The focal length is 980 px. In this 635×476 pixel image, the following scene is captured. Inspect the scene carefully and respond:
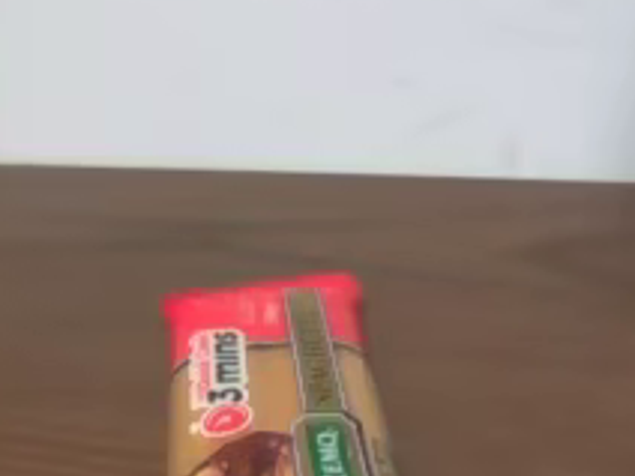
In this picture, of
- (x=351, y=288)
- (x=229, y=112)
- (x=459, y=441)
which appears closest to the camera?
(x=459, y=441)

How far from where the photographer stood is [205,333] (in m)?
0.415

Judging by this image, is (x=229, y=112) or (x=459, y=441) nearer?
(x=459, y=441)

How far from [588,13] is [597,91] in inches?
1.81

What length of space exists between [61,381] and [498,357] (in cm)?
20.4

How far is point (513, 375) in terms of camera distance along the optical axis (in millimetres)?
430

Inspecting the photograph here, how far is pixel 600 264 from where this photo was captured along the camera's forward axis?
0.517 m

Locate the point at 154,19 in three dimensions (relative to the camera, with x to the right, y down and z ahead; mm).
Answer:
(-104, -137, 635)

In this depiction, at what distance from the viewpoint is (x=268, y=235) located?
576 mm

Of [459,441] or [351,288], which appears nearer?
[459,441]

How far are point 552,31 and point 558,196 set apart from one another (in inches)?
3.75

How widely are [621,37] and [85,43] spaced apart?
0.335 meters

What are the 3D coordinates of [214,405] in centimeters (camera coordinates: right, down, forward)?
(-4.0, 6.4, 36.8)

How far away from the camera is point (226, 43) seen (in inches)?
24.84

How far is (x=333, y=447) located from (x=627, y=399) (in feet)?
0.470

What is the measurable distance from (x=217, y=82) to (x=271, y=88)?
0.118ft

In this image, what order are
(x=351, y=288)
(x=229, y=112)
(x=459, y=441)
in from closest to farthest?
(x=459, y=441) < (x=351, y=288) < (x=229, y=112)

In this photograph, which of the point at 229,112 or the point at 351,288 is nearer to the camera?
the point at 351,288

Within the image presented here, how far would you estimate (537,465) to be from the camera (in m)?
0.374

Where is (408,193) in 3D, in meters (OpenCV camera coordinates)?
(0.056, -0.027, 0.614)

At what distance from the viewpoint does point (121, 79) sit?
659 mm

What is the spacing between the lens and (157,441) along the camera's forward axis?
405 mm

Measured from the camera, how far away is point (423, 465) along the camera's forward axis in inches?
14.90
